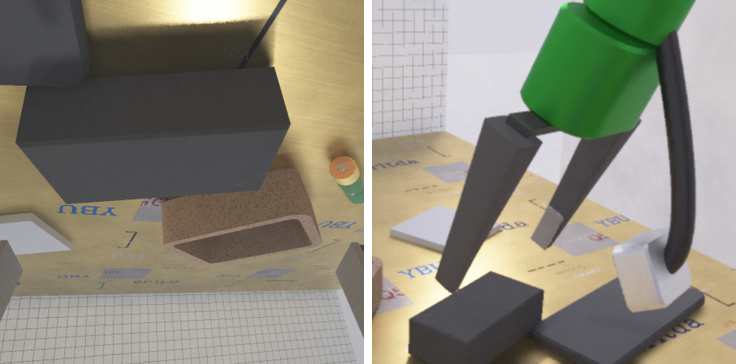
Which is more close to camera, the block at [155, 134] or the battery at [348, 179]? the block
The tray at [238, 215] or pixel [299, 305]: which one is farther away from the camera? pixel [299, 305]
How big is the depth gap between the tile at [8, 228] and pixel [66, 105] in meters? 0.119 m
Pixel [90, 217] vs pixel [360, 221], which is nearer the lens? pixel [90, 217]
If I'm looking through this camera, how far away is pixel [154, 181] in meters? 0.135 m
